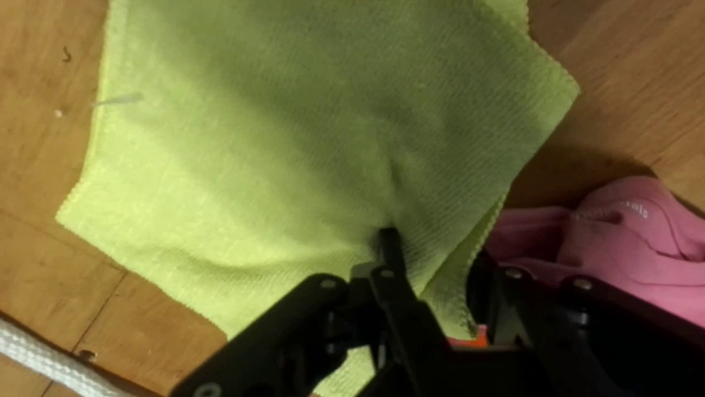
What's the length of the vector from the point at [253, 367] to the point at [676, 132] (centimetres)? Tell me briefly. Best guess: 17.5 cm.
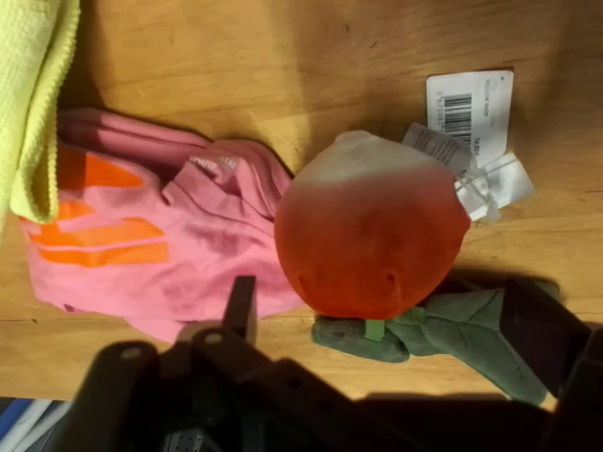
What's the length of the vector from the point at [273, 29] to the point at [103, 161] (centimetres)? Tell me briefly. Best guess: 10.2 cm.
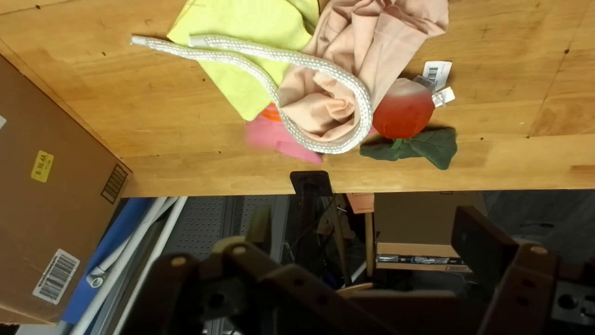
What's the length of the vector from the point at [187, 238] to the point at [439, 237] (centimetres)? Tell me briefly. Best guess: 92.6 cm.
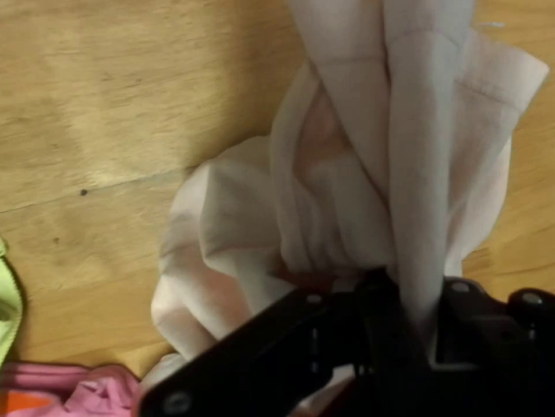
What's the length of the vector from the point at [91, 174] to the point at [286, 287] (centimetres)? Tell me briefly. Best guess: 25.4 cm.
